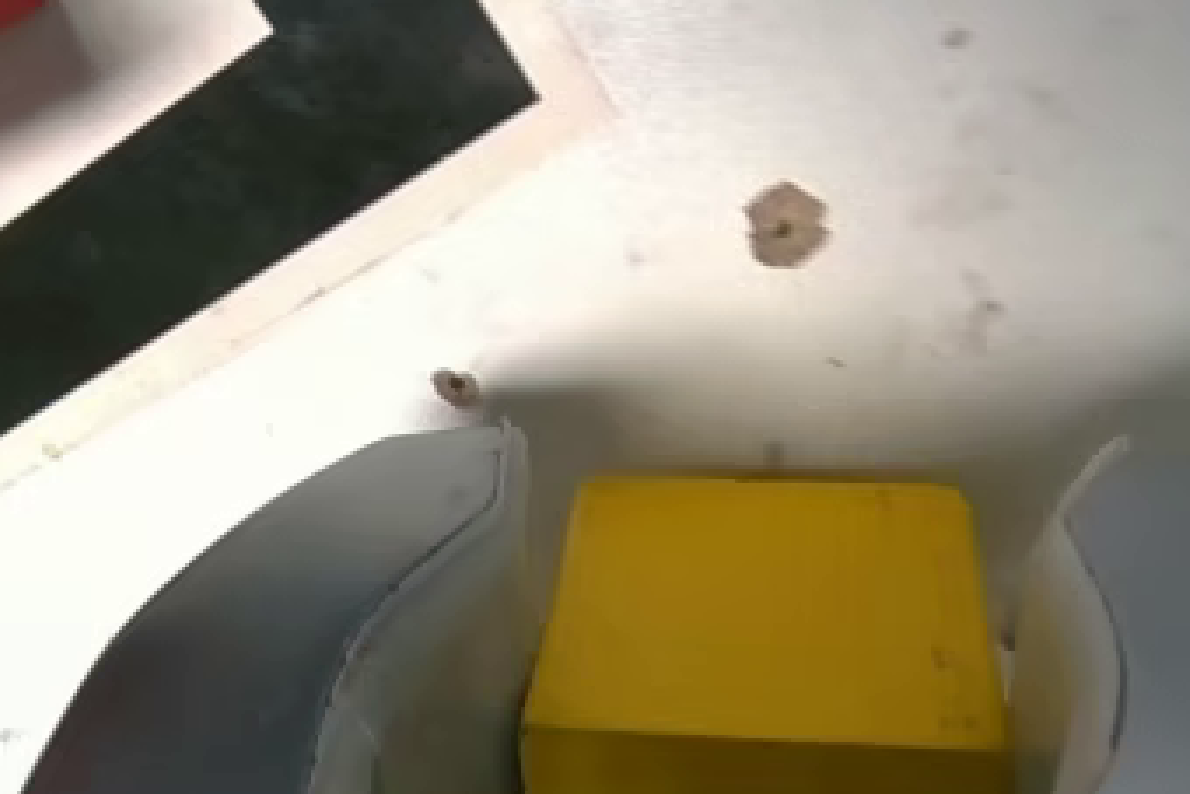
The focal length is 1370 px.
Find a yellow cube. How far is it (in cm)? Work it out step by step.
Location: (768, 774)
Endpoints: (524, 737), (998, 701)
Apparent size = √((998 − 524)² + (737 − 701)²) = 475 px
Actual size ≈ 3.8 cm
Depth = focal length × actual size ÷ apparent size = 1370 × 3.8 ÷ 475 = 11.0 cm
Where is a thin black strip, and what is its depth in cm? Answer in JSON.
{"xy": [379, 75], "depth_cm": 13.0}
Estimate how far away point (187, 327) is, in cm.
14.8
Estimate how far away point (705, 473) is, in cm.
14.9
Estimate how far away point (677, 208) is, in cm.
13.3
